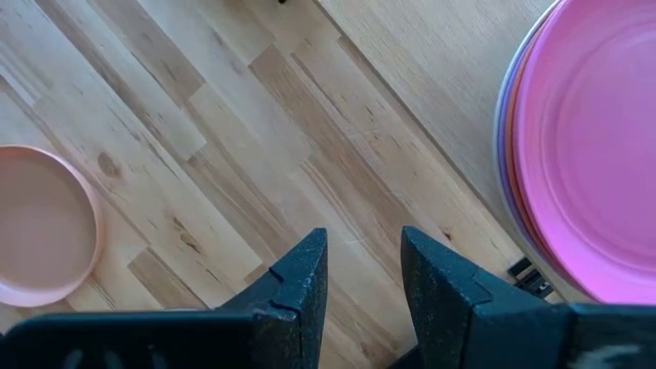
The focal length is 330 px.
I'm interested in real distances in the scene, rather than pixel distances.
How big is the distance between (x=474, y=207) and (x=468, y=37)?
21.0 centimetres

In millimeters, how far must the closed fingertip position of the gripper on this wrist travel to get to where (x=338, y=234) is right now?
272

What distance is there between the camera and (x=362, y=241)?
0.379 meters

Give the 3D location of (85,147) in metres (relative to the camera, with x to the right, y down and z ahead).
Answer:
(-0.290, -0.045, 0.383)

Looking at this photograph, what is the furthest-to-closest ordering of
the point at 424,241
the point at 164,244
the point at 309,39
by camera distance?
the point at 164,244 > the point at 309,39 > the point at 424,241

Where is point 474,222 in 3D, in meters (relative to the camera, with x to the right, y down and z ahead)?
(0.156, 0.042, 0.371)

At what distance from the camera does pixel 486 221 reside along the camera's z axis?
14.56 inches

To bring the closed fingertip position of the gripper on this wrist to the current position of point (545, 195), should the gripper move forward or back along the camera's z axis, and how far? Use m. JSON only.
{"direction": "forward", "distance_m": 0.060}

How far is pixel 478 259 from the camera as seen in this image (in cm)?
37.5

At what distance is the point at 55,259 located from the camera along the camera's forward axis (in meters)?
0.395

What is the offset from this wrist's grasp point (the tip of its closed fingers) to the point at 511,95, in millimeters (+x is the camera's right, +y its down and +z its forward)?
(82, -65, 62)

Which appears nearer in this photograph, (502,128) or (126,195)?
(502,128)

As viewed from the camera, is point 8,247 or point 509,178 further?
point 8,247

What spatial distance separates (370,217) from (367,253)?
0.137 feet

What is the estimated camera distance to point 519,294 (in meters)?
0.063

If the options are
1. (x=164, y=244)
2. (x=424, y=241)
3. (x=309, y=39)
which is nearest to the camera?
(x=424, y=241)

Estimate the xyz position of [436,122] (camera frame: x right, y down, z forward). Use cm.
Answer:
(6.6, -4.1, 21.6)

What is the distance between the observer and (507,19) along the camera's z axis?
8.16 inches

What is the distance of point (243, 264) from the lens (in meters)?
0.387

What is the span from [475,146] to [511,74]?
0.051m

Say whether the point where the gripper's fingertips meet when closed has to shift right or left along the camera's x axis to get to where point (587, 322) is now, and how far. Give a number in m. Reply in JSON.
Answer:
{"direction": "right", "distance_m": 0.018}

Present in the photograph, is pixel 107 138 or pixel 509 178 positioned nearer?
pixel 509 178

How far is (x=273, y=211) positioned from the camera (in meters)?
0.380

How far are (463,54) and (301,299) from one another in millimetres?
203

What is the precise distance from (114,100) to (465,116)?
14.85 inches

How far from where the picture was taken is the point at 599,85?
0.592 feet

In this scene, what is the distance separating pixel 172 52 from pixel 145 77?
43 millimetres
